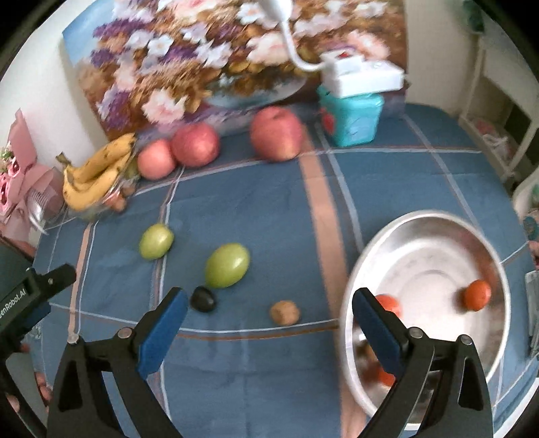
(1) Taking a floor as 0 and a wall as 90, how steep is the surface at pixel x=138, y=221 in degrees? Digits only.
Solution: 0
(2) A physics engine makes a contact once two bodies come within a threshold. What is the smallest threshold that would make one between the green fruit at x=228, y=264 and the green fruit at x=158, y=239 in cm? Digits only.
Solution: 7
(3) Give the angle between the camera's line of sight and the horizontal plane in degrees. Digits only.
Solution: 59
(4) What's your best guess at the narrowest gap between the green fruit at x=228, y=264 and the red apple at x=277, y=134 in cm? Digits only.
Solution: 13
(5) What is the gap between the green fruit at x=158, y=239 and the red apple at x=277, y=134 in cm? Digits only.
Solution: 15
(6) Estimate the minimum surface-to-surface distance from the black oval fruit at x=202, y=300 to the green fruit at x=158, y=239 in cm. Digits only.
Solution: 7
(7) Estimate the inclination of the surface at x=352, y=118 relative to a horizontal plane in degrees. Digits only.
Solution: 89
